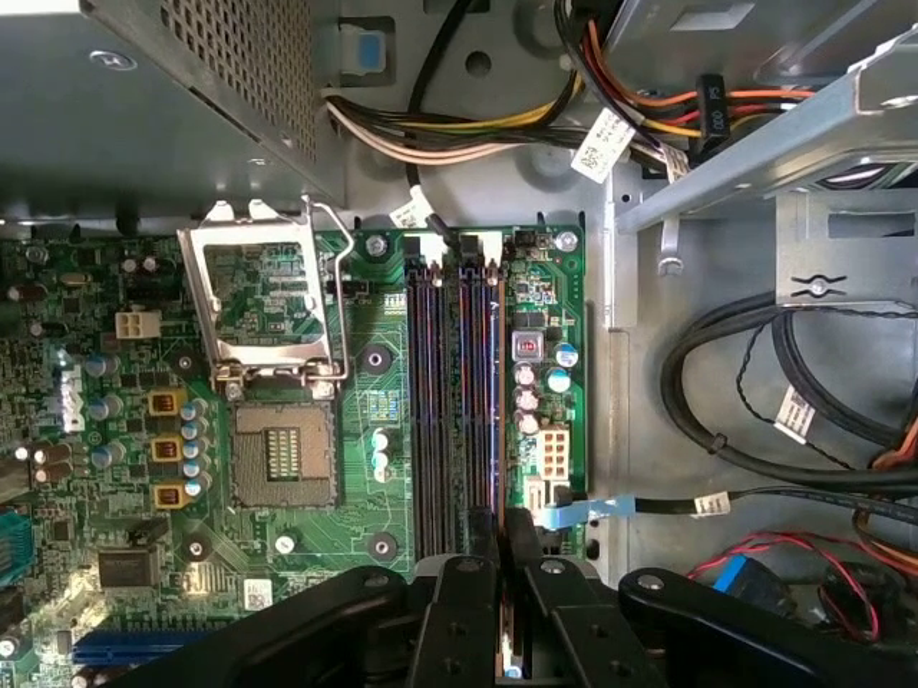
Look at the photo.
Operator: 8 cm: is the empty CPU socket at (x=280, y=446) wider than that?
Robot: no
Operator: Could you work out the distance between the empty CPU socket at (x=280, y=446) and the ram at (x=501, y=387)? Tell me briefly.
Robot: Around 9.0 cm.
Operator: From the camera, how far is the empty CPU socket at (x=280, y=446)? Tell me briefly.
Robot: Close to 22.2 cm.
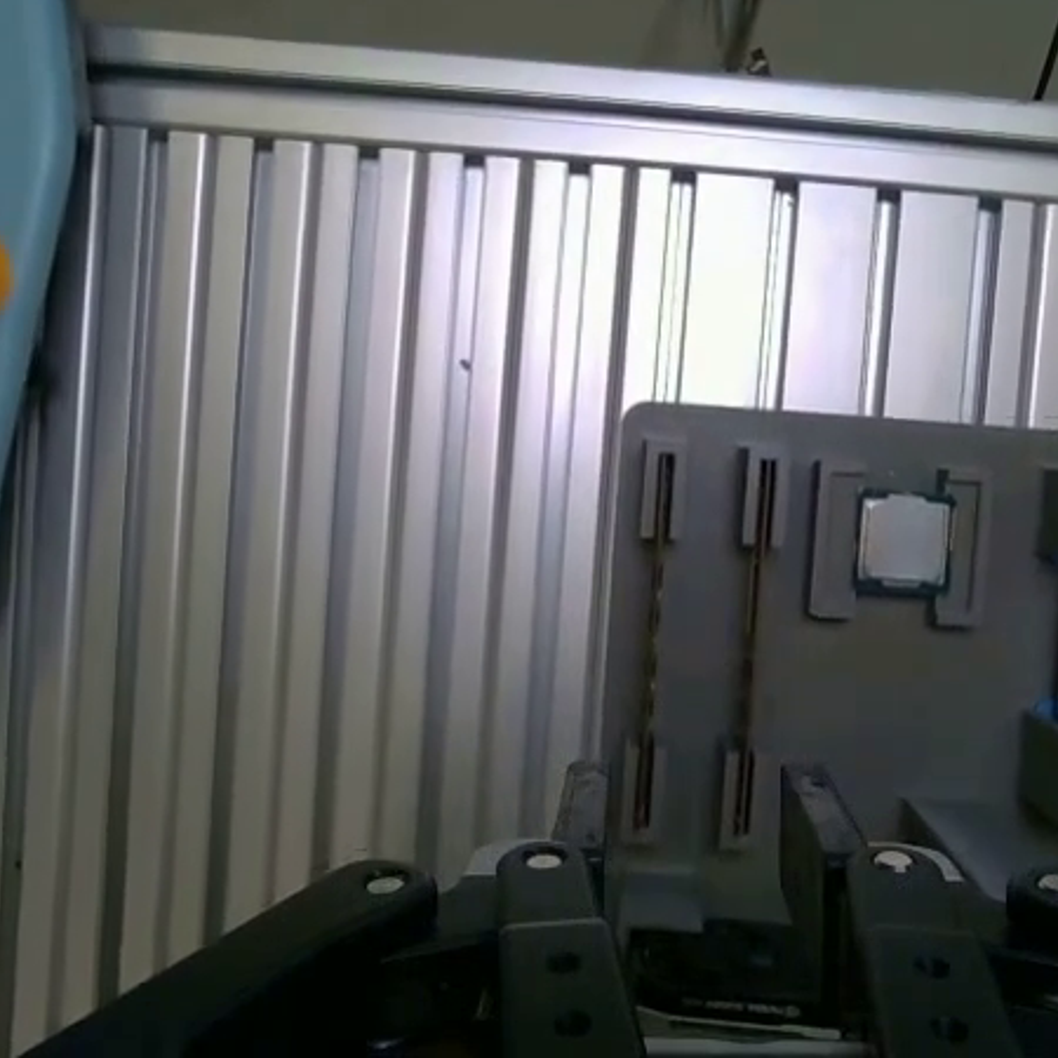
Operator: 6.2 cm: is the processor at (x=906, y=537) wider than that?
Robot: no
Operator: Could you work out the distance between the ram at (x=753, y=638) and the processor at (x=906, y=537)? Tell me briefly.
Robot: Around 6.7 cm.
Operator: From the camera, how far is the ram at (x=753, y=638)? Tell me briefly.
Robot: Close to 34.8 cm.
